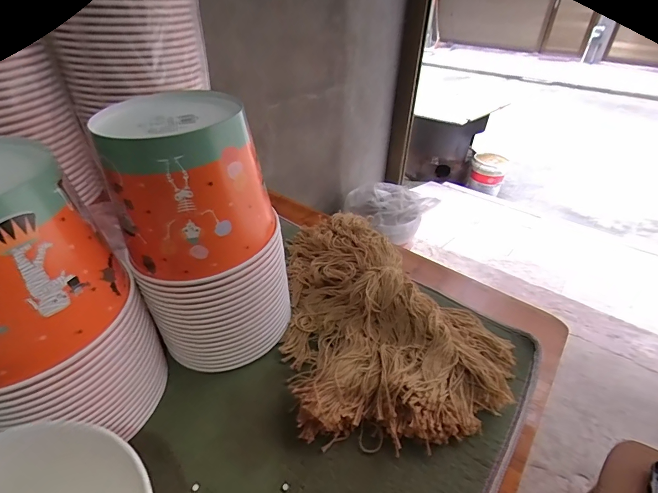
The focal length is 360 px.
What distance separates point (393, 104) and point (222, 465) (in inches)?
59.46

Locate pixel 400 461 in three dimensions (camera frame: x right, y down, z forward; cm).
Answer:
(7.1, 21.2, 35.7)

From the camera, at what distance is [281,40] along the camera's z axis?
0.958 m

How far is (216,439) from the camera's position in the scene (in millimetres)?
372

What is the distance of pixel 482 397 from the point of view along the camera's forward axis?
39.4cm

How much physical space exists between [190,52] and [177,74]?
0.128 feet

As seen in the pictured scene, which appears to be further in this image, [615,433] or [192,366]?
[615,433]

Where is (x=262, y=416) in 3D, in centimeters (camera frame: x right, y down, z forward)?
(-7.2, 18.4, 39.2)

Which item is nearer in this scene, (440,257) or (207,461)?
(207,461)

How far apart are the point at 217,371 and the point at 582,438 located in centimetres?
118.8

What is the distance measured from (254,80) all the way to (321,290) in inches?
28.03

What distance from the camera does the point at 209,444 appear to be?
0.367 metres

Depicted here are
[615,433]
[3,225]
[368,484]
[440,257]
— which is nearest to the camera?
[3,225]

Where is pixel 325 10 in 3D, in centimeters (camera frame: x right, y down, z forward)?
(-1.1, -71.0, 109.2)

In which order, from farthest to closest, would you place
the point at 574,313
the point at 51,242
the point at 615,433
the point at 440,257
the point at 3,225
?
the point at 440,257 → the point at 574,313 → the point at 615,433 → the point at 51,242 → the point at 3,225

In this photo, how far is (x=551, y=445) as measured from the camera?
1064 millimetres

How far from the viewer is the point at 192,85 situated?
0.468 m

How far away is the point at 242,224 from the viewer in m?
0.347

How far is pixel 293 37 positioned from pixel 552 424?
1.372 m

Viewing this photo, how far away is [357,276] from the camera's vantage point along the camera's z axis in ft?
1.571

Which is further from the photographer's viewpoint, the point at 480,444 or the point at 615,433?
the point at 615,433

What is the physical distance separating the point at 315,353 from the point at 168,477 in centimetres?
19.1

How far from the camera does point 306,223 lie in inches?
27.62
